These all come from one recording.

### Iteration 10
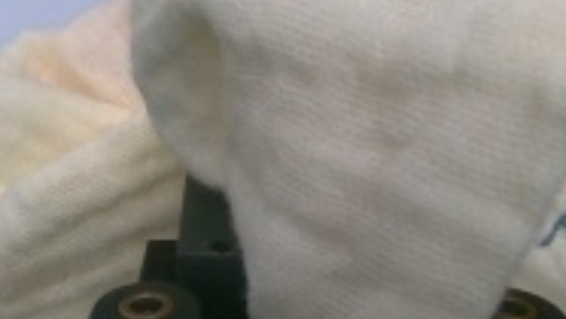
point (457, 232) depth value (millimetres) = 69

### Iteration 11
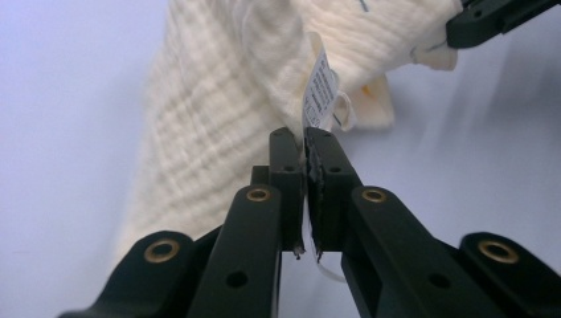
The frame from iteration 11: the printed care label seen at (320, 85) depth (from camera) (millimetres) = 106
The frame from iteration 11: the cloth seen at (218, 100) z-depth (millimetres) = 156
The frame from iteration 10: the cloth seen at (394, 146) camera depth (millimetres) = 72
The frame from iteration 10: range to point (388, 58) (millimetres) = 71
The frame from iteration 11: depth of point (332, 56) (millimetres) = 126
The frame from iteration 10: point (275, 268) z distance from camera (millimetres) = 80
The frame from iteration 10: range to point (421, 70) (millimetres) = 70
